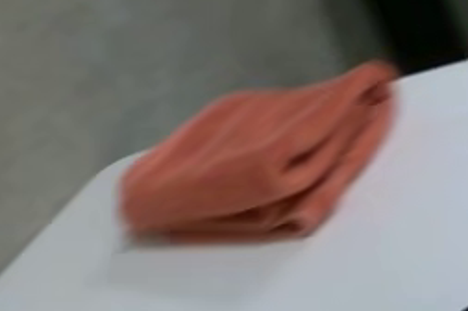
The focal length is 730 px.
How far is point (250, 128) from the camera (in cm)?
62.6
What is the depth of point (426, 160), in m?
0.552
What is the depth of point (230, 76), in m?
1.269
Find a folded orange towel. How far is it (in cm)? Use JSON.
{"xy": [261, 167], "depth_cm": 52.2}
